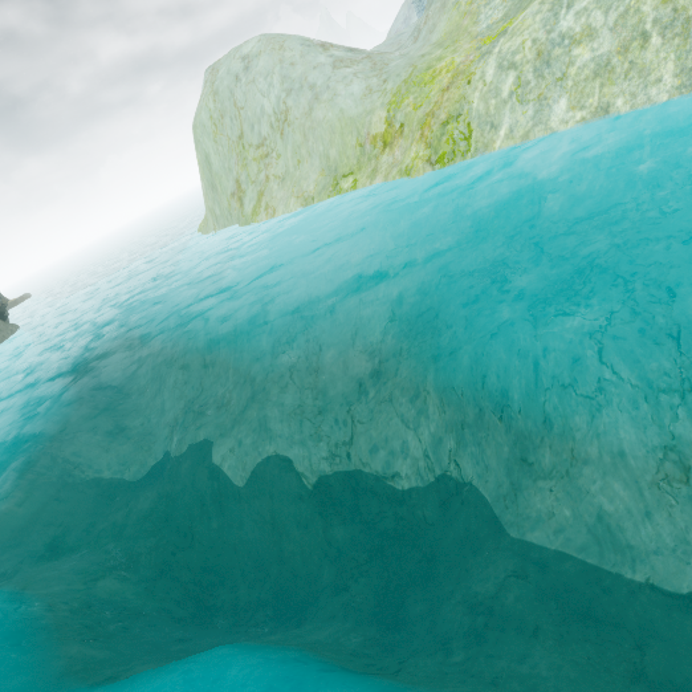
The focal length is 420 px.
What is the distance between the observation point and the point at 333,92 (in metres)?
18.8

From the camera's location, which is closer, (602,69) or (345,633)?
(345,633)

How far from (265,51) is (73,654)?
85.4 feet

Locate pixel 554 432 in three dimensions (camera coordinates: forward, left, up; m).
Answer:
(9.26, -4.41, -1.82)

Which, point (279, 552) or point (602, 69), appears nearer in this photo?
point (602, 69)

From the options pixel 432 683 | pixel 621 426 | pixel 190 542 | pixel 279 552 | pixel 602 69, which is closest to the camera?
pixel 432 683

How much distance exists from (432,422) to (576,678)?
6.19m

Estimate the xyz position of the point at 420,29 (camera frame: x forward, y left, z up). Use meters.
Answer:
(19.81, -3.53, 15.03)

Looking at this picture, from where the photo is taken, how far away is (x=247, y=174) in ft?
76.6

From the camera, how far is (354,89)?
1834 cm

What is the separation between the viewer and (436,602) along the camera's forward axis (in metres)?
11.0

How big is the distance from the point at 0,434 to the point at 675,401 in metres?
26.9

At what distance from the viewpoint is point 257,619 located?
46.0 feet

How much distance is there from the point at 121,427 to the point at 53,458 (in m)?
3.58

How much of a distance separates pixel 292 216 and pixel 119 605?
1645 centimetres

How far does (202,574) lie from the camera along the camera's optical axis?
1568 centimetres

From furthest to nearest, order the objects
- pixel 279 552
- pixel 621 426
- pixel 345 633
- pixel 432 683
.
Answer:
pixel 279 552
pixel 345 633
pixel 621 426
pixel 432 683

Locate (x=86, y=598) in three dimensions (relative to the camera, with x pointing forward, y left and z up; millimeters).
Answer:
(12790, 7869, -7630)

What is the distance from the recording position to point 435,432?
40.1ft

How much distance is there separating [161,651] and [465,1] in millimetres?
24346

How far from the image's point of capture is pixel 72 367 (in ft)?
103

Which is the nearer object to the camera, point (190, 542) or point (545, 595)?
point (545, 595)

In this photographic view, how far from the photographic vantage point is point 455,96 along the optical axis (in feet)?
46.2
